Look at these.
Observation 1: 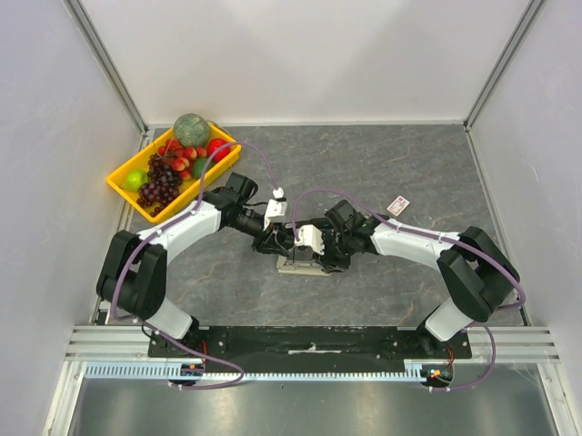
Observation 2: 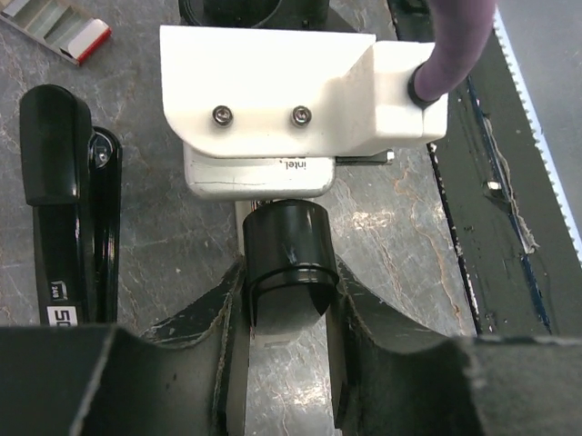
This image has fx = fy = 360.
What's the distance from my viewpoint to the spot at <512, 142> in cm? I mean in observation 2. Approximately 33.3 centimetres.
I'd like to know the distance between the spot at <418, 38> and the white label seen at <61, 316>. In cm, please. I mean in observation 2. Approximately 37.1 centimetres.
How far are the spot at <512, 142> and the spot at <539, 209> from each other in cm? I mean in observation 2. Approximately 6.7 centimetres.
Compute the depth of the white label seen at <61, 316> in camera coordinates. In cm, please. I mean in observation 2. Approximately 18.8 centimetres.
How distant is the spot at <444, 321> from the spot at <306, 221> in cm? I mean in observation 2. Approximately 21.8 centimetres.
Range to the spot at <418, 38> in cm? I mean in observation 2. Approximately 34.8 centimetres.
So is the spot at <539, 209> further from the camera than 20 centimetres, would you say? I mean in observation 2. Yes.
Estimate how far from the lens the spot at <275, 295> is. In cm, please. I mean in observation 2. Approximately 10.1 centimetres.
